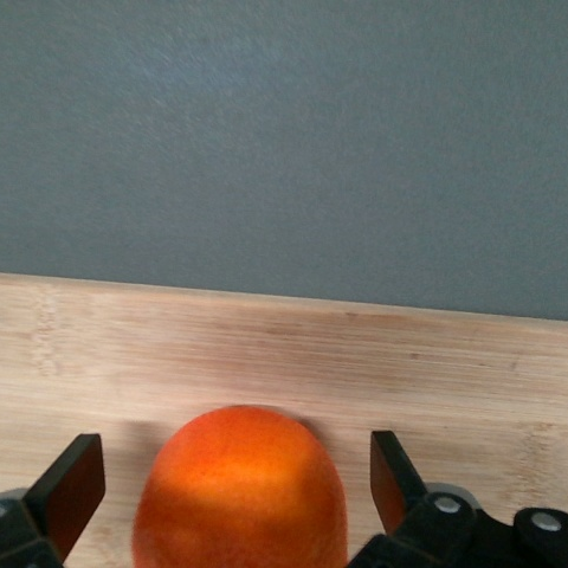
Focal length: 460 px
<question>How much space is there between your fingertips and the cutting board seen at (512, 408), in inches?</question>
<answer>4.0 inches.</answer>
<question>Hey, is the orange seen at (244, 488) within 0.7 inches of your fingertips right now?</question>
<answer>No.</answer>
